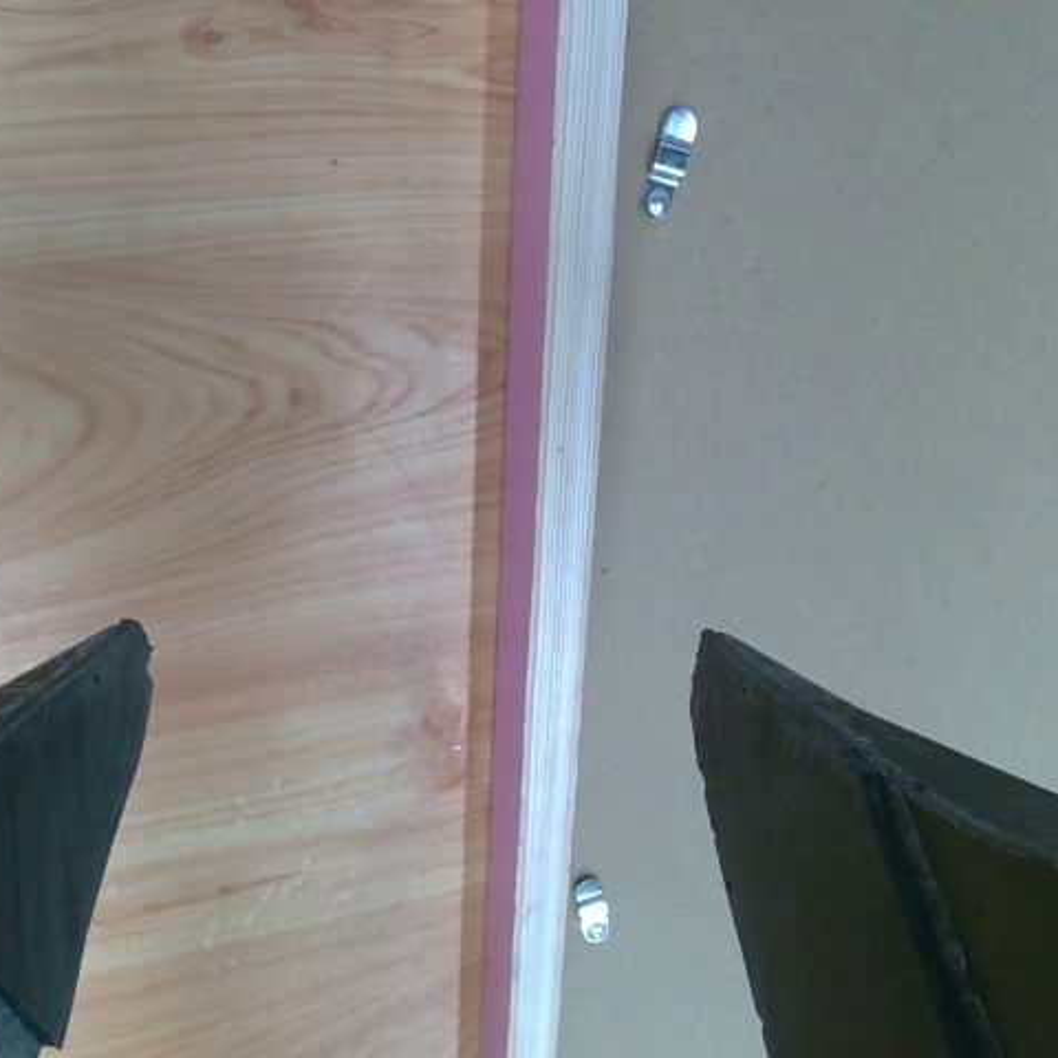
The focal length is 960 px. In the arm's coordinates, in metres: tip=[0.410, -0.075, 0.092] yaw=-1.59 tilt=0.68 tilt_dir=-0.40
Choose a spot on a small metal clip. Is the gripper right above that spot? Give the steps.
Small metal clip: pixel (677, 126)
Going straight down, the gripper lands at: (316, 524)
Error right in the picture ≈ 0.080 m
Error up in the picture ≈ 0.091 m
Picture right, in the arm's axes = (cos(yaw), sin(yaw)) = (cos(-1.59), sin(-1.59)) = (-0.019, -1.000)
Picture up, in the arm's axes = (-sin(yaw), cos(yaw)) = (1.000, -0.019)
Move = error right × picture right + error up × picture up = 0.080 × (-0.019, -1.000) + 0.091 × (1.000, -0.019) = (0.089, -0.082) m
Goal = tip + move = (0.410, -0.075) + (0.089, -0.082) = (0.499, -0.157) m
Length of the move = √(0.089² + (-0.082)²) = 0.121 m
Lined up (within 0.02 m)? 0.121 ≥ 0.02, so no
